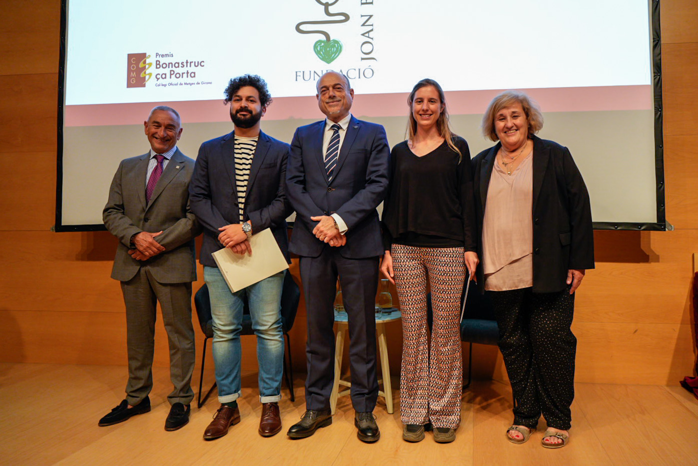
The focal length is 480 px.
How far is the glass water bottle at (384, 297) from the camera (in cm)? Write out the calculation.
Edge pixels: (383, 278), (385, 313)
Physical size ≈ 21.2 cm
Size in pixels = √((385 − 383)² + (313 − 278)²) = 35 px
Depth = focal length × physical size / size in pixels = 480 × 21.2 / 35 = 290.7 cm
